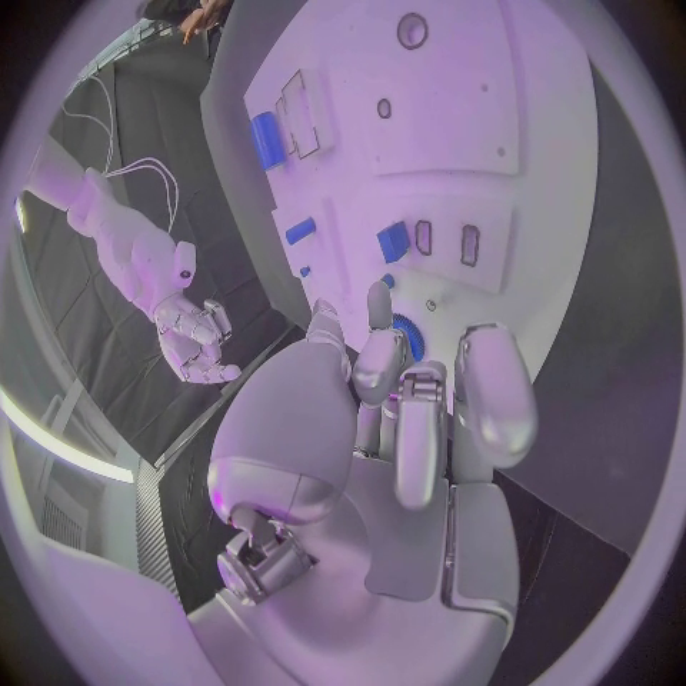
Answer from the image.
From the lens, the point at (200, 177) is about 70.1 centimetres away.
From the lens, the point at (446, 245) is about 12.7 centimetres away.
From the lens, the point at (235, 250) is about 97.0 centimetres away.
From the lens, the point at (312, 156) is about 17.8 centimetres away.
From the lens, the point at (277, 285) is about 53.4 centimetres away.
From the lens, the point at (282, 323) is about 146.6 centimetres away.
